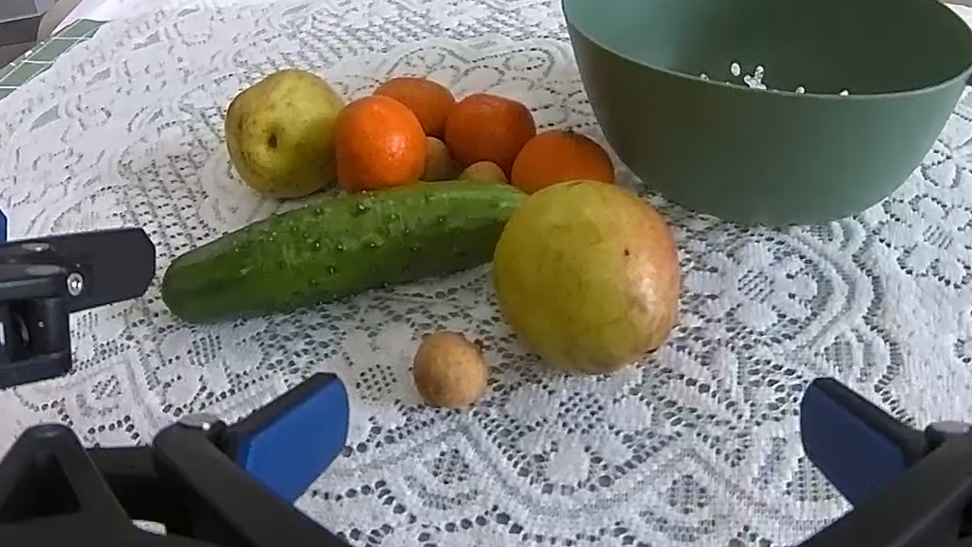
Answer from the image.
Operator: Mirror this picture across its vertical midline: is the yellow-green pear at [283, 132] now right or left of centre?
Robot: right
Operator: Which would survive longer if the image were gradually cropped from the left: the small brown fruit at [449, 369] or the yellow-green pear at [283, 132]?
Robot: the small brown fruit
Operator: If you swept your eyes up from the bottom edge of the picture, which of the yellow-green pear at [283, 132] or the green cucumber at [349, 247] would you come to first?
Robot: the green cucumber
